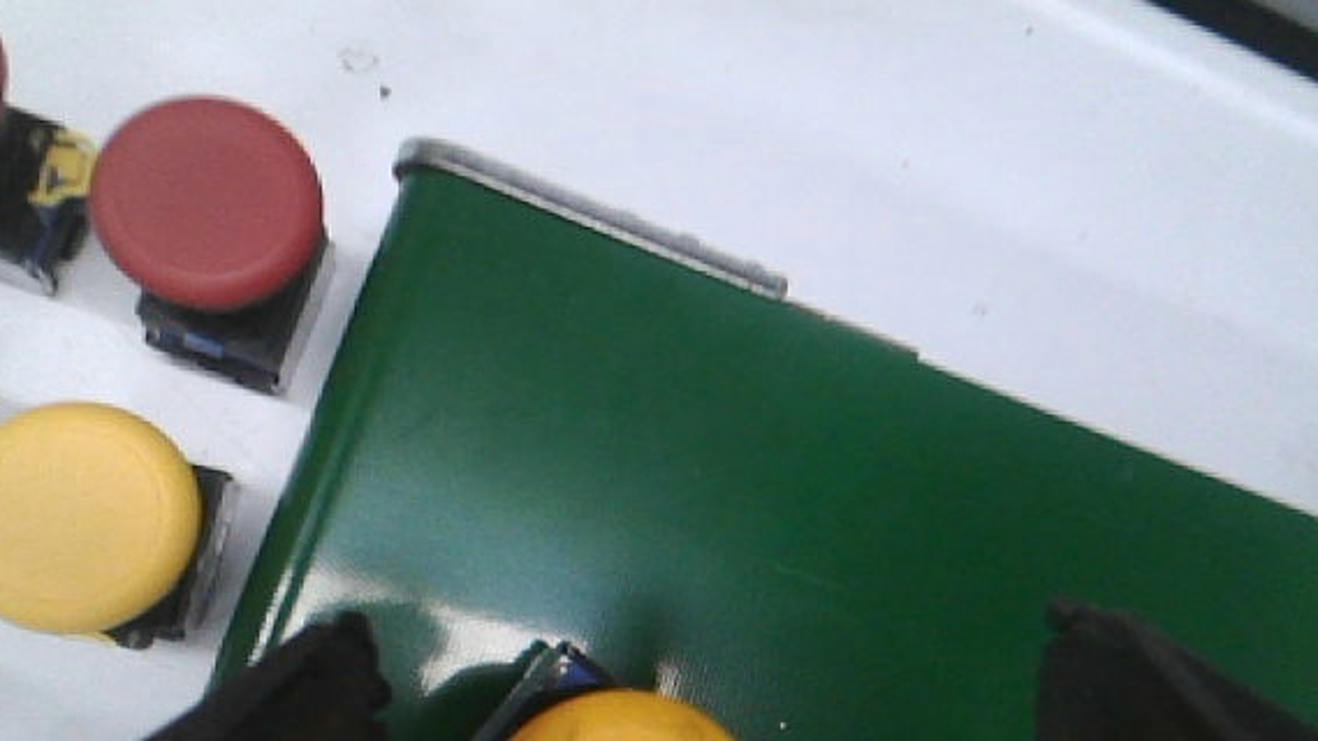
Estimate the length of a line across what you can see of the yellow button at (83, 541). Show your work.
Actual span ~ 3.8 cm
Edge pixels: (83, 404), (83, 633)
Span in the image = 633 - 404 = 229 px
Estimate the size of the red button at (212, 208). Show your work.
Actual span ~ 3.8 cm
Edge pixels: (127, 123), (286, 282)
Span in the image = sqrt((286 - 127)**2 + (282 - 123)**2) = 225 px
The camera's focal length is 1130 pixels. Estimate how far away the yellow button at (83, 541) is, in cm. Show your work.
Depth = focal length * actual span / span in the image = 1130 * 3.8 / 229 = 18.8 cm
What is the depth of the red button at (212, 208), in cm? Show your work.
Depth = focal length * actual span / span in the image = 1130 * 3.8 / 225 = 19.1 cm
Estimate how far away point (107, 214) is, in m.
0.196
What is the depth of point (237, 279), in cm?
20.0
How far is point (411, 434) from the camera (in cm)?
21.1
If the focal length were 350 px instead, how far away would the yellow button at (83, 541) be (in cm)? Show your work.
Depth = focal length * actual span / span in the image = 350 * 3.8 / 229 = 5.8 cm
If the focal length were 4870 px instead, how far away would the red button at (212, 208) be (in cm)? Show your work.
Depth = focal length * actual span / span in the image = 4870 * 3.8 / 225 = 82.2 cm
